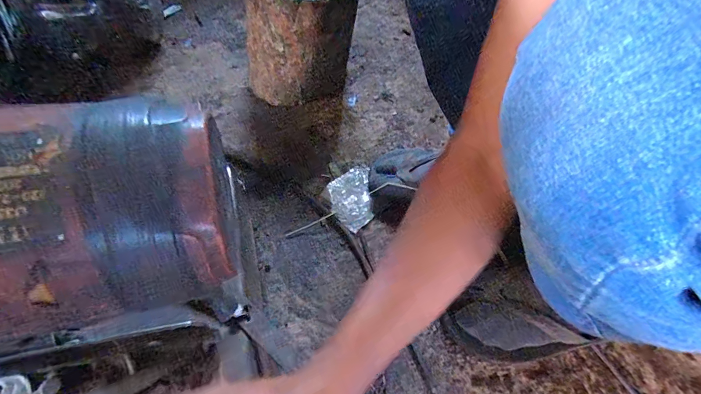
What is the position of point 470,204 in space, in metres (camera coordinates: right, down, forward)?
(0.098, 0.006, 0.286)

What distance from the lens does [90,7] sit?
640 millimetres

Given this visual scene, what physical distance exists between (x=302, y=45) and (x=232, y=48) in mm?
305

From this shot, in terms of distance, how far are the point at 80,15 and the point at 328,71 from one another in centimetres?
46.7

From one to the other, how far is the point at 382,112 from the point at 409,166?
19.1cm

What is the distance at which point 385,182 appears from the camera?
20.86 inches

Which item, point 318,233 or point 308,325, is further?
point 318,233

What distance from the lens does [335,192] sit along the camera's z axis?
0.544 metres

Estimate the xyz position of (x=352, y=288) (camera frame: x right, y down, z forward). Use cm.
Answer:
(0.3, 12.0, 46.2)

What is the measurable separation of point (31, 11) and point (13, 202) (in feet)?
2.417

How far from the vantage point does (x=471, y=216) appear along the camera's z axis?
28.6 centimetres

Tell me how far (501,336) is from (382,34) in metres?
0.753

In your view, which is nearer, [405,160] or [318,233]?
[318,233]

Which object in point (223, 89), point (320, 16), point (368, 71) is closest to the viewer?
point (320, 16)

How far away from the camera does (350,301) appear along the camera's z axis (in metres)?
0.452

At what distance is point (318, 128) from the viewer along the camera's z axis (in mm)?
652

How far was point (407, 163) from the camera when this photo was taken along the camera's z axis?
55.3 cm

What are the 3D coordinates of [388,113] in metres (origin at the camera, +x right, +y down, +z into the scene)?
(0.075, -0.165, 0.693)

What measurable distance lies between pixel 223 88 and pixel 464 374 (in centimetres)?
64.6

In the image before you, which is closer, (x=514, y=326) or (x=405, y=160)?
(x=514, y=326)

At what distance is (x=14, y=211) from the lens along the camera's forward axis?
0.128 meters

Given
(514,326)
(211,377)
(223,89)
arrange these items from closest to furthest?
(211,377) → (514,326) → (223,89)

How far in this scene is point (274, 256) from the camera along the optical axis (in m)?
0.483
